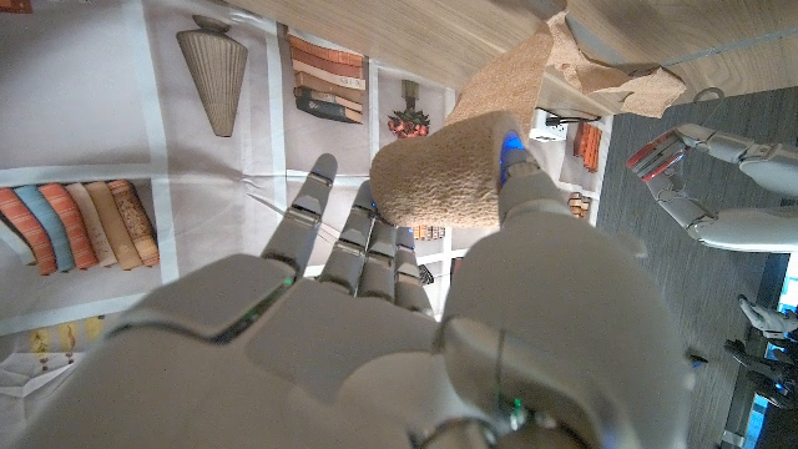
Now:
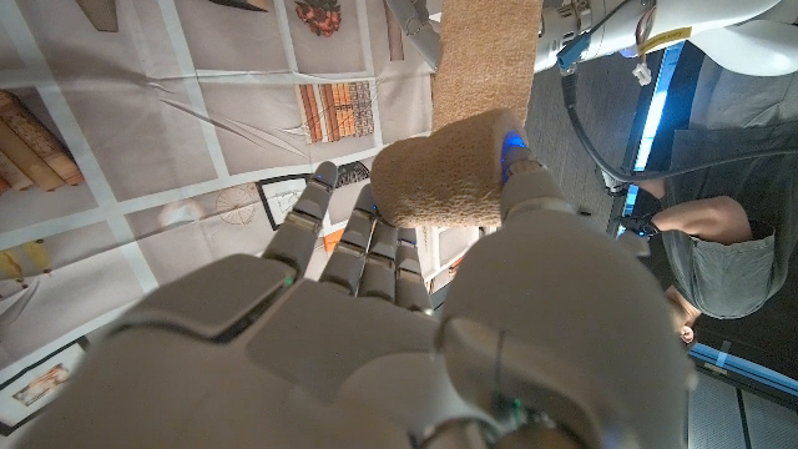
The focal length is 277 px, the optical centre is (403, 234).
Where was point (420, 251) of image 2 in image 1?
hidden
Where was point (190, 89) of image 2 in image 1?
[276, 186]
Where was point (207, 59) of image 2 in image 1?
[298, 161]
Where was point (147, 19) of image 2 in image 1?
[257, 127]
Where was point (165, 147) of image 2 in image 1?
[239, 237]
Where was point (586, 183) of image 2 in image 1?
[698, 319]
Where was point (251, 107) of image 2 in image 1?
[327, 205]
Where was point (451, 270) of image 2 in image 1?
hidden
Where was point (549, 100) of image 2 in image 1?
[643, 214]
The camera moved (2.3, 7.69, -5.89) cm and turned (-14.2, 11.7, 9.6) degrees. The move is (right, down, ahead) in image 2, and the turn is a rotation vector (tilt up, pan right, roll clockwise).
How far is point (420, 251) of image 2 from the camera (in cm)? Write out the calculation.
Match in image 1: hidden, so can't triangulate
Estimated depth ≈ 91.6 cm
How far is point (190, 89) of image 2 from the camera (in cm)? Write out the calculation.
Match in image 1: (276, 186)
Lens distortion: small, but non-square pixels can throw off triangulation
Estimated depth ≈ 43.3 cm
